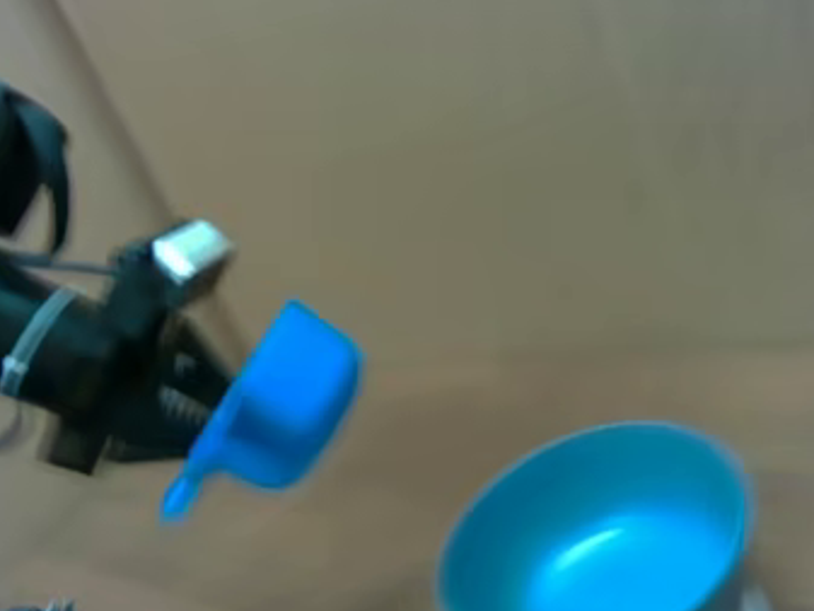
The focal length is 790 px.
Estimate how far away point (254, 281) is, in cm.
100.7
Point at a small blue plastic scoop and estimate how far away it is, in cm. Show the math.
Position in the image: (271, 426)
Edges: (221, 404), (310, 462)
Size in pixels = √((310 - 221)² + (462 - 404)²) = 106 px
Actual size ≈ 4.6 cm
Distance = focal length × actual size / size in pixels = 790 × 4.6 / 106 = 34.3 cm
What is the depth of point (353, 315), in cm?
94.3
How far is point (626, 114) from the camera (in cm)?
62.0
